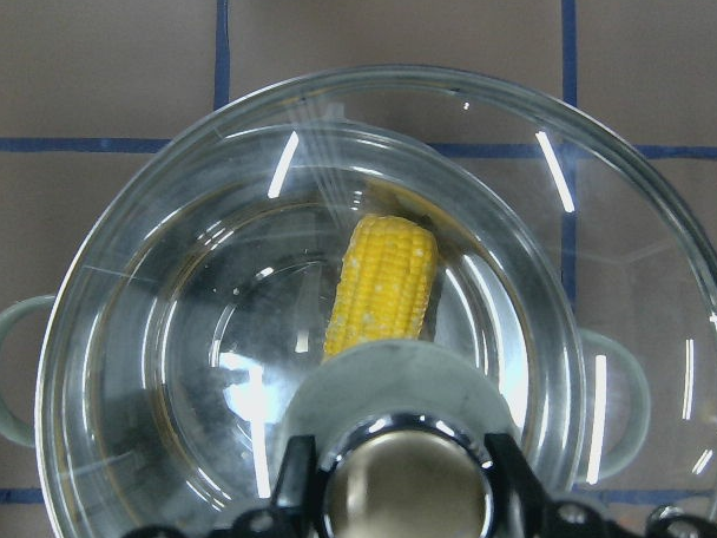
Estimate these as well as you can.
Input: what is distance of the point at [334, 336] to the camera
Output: 290 mm
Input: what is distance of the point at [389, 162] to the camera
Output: 239 mm
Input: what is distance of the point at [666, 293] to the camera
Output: 379 mm
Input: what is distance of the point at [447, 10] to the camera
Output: 378 mm
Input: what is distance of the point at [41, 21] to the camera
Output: 373 mm
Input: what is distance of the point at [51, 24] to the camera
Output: 373 mm
